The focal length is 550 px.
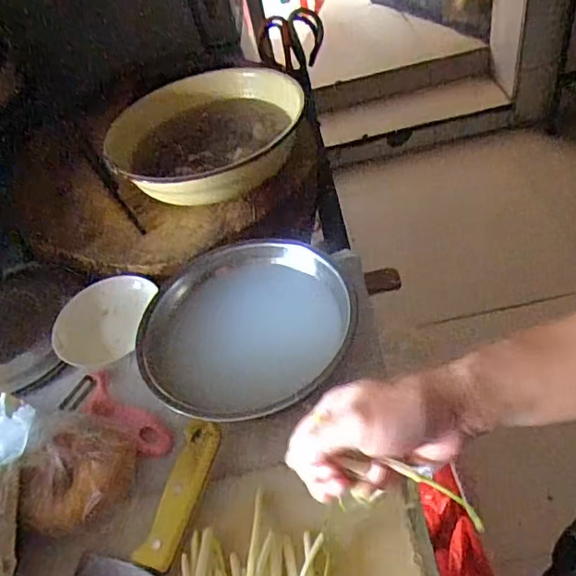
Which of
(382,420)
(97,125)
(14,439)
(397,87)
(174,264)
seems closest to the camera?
(382,420)

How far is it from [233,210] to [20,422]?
0.320 meters

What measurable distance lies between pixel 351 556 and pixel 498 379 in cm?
16.9

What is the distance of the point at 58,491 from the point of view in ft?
1.340

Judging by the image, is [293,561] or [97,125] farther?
[97,125]

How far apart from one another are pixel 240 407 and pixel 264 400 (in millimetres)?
21

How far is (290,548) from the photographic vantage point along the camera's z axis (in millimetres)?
387

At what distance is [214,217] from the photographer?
2.005 ft

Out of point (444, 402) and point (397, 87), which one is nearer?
point (444, 402)

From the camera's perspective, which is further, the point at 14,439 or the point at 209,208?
the point at 209,208

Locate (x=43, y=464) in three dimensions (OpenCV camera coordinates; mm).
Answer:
(-182, 132, 413)

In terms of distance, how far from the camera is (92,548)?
0.407 meters

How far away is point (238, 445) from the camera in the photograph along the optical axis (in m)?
0.452

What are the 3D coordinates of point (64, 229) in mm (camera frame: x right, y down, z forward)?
(-269, -71, 665)

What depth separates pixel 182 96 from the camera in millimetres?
742

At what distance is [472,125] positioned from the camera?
6.727ft

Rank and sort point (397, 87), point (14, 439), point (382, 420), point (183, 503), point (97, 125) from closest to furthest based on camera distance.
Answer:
1. point (382, 420)
2. point (14, 439)
3. point (183, 503)
4. point (97, 125)
5. point (397, 87)

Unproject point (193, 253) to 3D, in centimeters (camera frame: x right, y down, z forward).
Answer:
(-9.9, -3.6, 58.1)

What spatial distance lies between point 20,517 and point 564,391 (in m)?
0.374

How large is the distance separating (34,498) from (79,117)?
0.544 m

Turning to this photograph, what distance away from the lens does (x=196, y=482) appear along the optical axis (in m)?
0.420

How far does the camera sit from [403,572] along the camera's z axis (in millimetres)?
366

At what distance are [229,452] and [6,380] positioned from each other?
0.265m
